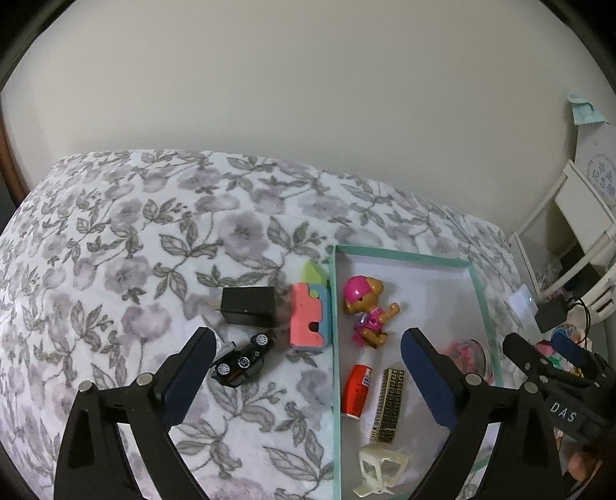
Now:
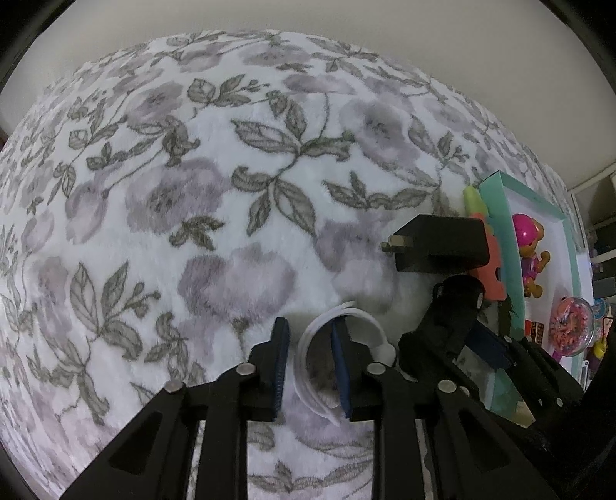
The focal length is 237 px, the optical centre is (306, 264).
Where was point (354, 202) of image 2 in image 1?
[210, 283]
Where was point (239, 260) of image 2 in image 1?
[148, 310]
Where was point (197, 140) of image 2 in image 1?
[142, 245]
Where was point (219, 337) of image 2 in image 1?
[134, 345]
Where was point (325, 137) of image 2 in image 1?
[205, 243]
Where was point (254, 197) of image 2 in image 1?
[160, 280]
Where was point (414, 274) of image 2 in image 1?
[238, 325]
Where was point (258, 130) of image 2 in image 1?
[171, 241]
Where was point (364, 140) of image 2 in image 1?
[228, 243]
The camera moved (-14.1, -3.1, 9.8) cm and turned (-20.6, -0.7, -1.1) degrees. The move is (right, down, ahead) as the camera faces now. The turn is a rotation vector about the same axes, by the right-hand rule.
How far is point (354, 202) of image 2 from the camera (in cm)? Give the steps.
Same point in image 1: (210, 283)
Lens distortion: too large to triangulate
Estimated depth ≈ 15.3 cm
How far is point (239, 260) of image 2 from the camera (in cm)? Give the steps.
Same point in image 1: (148, 310)
Lens distortion: too large to triangulate
Estimated depth ≈ 13.2 cm
